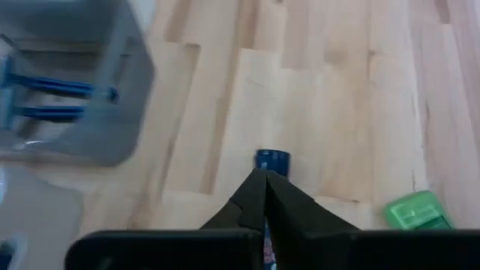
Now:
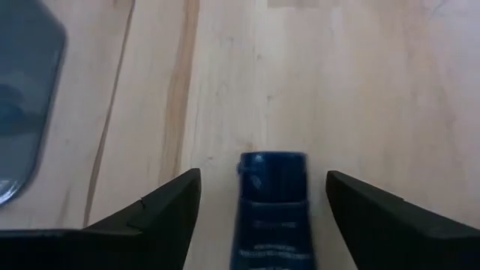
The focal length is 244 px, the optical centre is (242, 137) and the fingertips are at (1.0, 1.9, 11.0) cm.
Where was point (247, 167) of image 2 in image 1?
[259, 156]
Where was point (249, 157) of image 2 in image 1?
[261, 152]
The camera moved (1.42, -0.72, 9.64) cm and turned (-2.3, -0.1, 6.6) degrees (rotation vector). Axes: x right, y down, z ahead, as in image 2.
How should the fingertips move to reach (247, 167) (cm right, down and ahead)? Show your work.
Match in image 1: (259, 156)
Lens distortion: small
Without the rotation = (259, 156) rotated by (2.3, 0.1, -6.6) degrees = (261, 144)
Shift in y = 144 − 167 = -23 px
Pixels from centre = 144 − 137 = 7 px
Depth = (focal length × move down − pixels from centre × move ahead) ÷ shift = (244 × (-0.72) − 7 × 9.64) ÷ (-23) = (-175.68 − 67.48) ÷ (-23) = -243.16 ÷ (-23) = 10.6 cm
Right of the camera = (x − centre x) × depth ÷ focal length = (247 − 242) × 10.6 ÷ 244 = 0.2 cm
Down from the camera = (y − centre y) × depth ÷ focal length = (167 − 137) × 10.6 ÷ 244 = 1.3 cm
From the fingertips = (right, down, depth) − fingertips = (0.2, 1.3, 10.6) − (1.0, 1.9, 11.0) = (-0.8, -0.6, -0.4) cm
Would the fingertips close on that exact spot? yes
